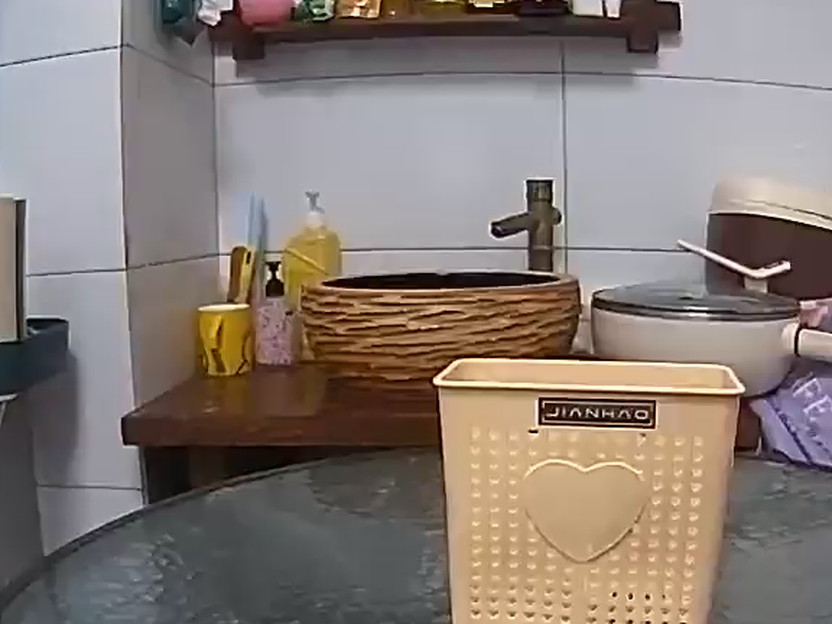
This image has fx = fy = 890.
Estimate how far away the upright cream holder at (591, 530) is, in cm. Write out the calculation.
Real size ≈ 13.1 cm
Edge pixels: (448, 520), (722, 532)
Size in pixels = √((722 - 448)² + (532 - 520)²) = 274 px
Depth = focal length × real size / size in pixels = 890 × 13.1 / 274 = 42.6 cm
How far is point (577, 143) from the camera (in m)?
1.41
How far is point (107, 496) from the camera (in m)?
1.19
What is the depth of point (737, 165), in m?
1.39
